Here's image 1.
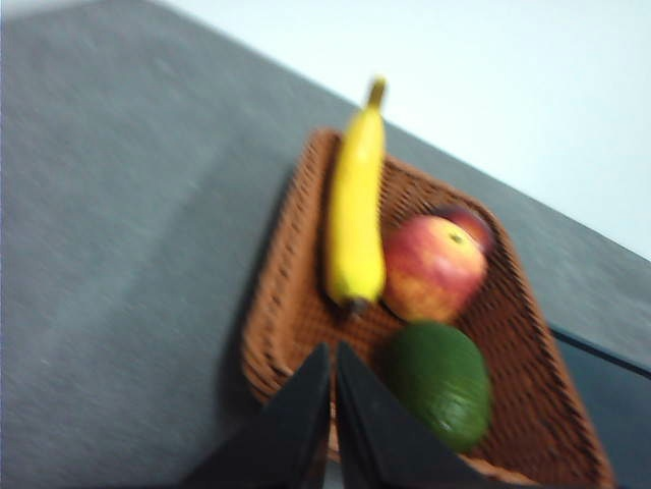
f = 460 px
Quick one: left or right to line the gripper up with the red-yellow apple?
right
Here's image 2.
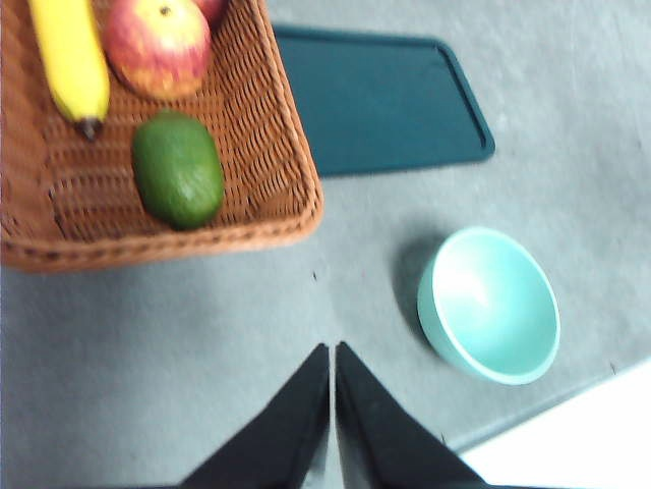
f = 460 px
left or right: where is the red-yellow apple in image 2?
left
